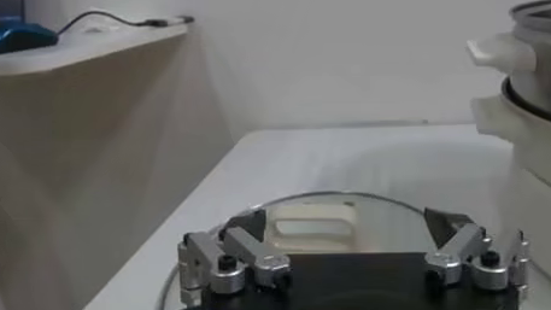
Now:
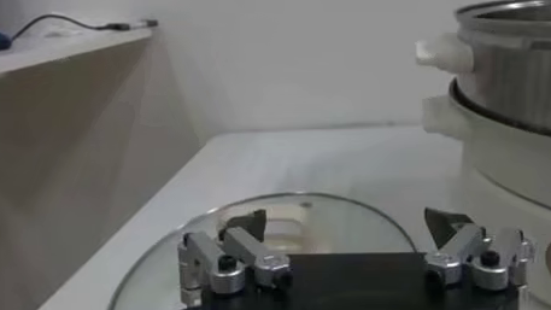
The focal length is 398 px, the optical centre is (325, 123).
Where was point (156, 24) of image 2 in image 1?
[192, 20]
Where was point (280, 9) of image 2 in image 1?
[316, 5]
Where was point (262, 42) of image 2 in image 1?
[297, 39]
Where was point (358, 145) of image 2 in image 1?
[394, 143]
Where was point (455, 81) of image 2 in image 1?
[507, 81]
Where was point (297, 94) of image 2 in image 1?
[331, 91]
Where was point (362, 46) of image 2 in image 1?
[398, 43]
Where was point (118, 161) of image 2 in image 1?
[153, 155]
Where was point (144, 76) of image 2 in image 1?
[179, 72]
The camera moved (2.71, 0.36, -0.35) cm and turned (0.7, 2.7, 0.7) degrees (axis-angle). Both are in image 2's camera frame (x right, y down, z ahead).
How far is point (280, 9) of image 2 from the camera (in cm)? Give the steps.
Same point in image 1: (316, 5)
Lens distortion: small
Without the rotation = (316, 5) rotated by (-0.7, -2.7, -0.7) degrees = (296, 10)
Disparity in x = 296 − 280 = 16 px
Pixels from centre = 296 − 325 = -29 px
Depth = (focal length × move right − pixels from centre × move ahead) / disparity = (398 × 2.71 − (-29) × (-0.35)) / 16 = (1078.58 − 10.15) / 16 = 1068.43 / 16 = 66.8 cm
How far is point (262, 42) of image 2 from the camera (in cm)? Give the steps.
Same point in image 1: (297, 39)
Lens distortion: small
Without the rotation = (297, 39) rotated by (-0.7, -2.7, -0.7) degrees = (277, 44)
Disparity in x = 277 − 262 = 15 px
Pixels from centre = 277 − 325 = -48 px
Depth = (focal length × move right − pixels from centre × move ahead) / disparity = (398 × 2.71 − (-48) × (-0.35)) / 15 = (1078.58 − 16.8) / 15 = 1061.78 / 15 = 70.8 cm
